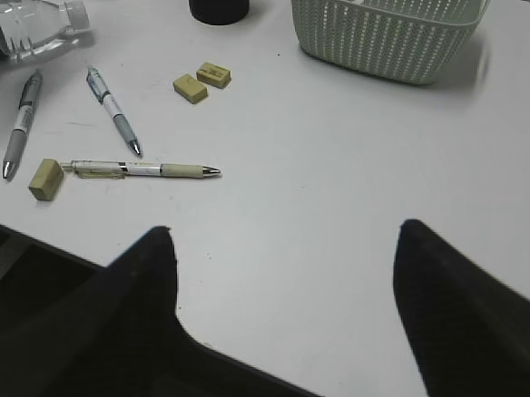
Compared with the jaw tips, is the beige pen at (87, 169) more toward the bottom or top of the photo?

top

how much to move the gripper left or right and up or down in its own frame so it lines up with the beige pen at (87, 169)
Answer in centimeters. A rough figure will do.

left: 18 centimeters, then down: 10 centimeters

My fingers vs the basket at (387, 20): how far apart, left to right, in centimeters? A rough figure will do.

right: 11 centimeters

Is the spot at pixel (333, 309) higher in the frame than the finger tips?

no

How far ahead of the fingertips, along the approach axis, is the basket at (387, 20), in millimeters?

~364 millimeters

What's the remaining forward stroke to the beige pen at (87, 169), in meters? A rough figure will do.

~0.28 meters

